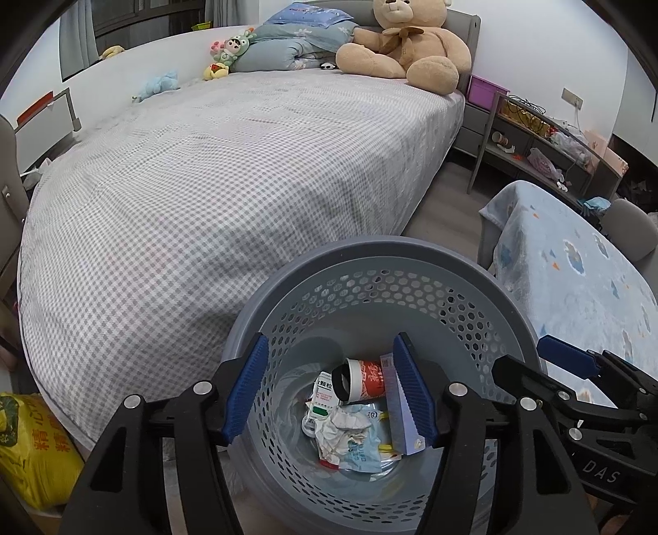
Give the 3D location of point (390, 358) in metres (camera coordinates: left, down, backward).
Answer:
(-0.082, 0.106, -0.330)

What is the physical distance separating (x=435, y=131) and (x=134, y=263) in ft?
2.610

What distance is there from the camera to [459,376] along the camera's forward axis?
0.265 m

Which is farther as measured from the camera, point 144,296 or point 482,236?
point 482,236

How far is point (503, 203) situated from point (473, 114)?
106.1 cm

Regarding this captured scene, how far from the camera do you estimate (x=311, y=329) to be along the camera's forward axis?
0.281 m

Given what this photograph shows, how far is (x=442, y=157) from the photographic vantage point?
971 millimetres

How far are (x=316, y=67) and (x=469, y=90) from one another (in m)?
0.899

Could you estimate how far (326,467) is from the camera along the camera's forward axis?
0.292 meters

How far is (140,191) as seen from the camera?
19.6 cm

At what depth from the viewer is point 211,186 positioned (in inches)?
8.10

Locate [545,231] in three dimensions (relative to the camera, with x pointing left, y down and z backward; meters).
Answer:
(-0.376, -0.086, -0.318)

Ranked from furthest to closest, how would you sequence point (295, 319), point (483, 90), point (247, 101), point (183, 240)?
point (483, 90) → point (247, 101) → point (295, 319) → point (183, 240)

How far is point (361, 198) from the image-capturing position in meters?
0.324

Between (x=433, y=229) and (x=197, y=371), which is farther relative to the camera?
(x=433, y=229)

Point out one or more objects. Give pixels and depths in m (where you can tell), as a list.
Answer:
- folded pale blue quilt (295, 45)
- large tan plush teddy bear (407, 45)
- grey-and-white checked cover (230, 172): 0.218 m

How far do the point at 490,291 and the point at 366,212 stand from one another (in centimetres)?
20.7

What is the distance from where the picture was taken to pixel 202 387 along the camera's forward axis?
0.244 feet
